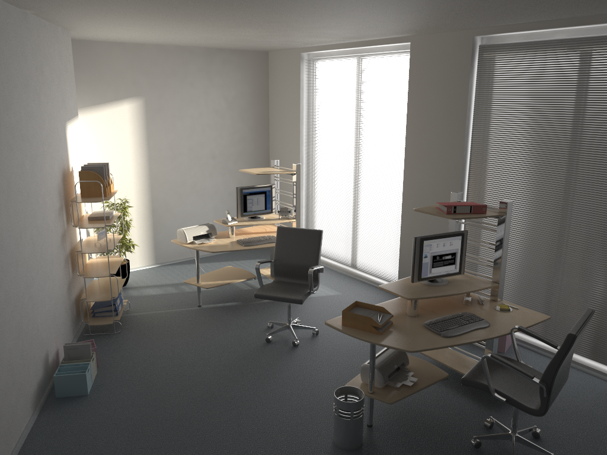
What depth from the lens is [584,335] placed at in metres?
4.71

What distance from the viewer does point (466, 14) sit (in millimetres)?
4154

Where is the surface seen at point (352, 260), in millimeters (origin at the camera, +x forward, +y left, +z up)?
(7101, -661, -444)

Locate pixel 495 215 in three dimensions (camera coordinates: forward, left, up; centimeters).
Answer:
(406, -148, 9)

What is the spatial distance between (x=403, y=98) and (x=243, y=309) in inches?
121

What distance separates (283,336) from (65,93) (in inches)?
128

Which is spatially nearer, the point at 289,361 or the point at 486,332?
the point at 486,332

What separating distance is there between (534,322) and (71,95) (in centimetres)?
486

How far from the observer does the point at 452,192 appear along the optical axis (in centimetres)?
451

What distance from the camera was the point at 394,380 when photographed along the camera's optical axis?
396 cm

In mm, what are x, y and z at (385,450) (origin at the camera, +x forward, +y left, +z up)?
(3609, -560, -1532)

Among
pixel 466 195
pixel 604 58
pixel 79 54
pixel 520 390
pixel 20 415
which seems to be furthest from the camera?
pixel 79 54

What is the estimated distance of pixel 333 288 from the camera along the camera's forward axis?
261 inches

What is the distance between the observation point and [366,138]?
6.56 metres

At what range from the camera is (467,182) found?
5462 millimetres

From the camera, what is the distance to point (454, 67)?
5.32m

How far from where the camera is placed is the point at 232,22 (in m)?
4.72

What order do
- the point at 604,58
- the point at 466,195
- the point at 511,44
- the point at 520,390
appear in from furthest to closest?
the point at 466,195 > the point at 511,44 > the point at 604,58 > the point at 520,390

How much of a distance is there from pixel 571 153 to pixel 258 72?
186 inches

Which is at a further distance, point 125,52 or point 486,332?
point 125,52

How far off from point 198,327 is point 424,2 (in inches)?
147

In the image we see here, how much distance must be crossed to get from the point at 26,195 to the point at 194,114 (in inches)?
144

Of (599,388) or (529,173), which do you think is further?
(529,173)
